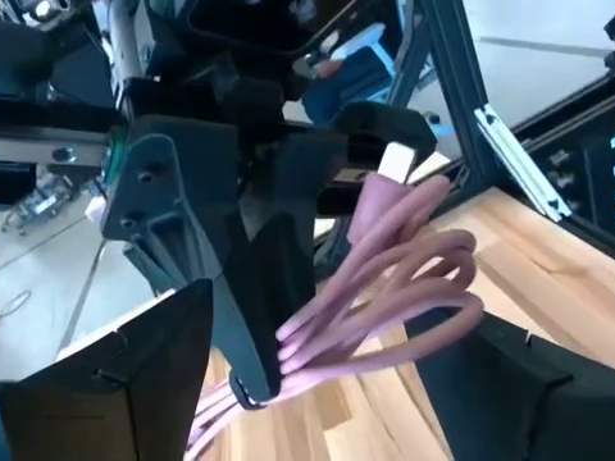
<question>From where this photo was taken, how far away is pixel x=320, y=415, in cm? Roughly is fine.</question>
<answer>~41cm</answer>
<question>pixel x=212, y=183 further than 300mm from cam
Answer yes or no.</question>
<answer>no</answer>
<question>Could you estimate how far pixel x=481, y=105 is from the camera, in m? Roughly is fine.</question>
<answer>~0.51m</answer>
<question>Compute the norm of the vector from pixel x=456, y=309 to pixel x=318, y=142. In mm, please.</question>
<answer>~70mm</answer>
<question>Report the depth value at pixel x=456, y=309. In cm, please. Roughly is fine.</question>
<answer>~9cm</answer>
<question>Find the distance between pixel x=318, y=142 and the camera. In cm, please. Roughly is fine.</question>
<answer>~13cm</answer>
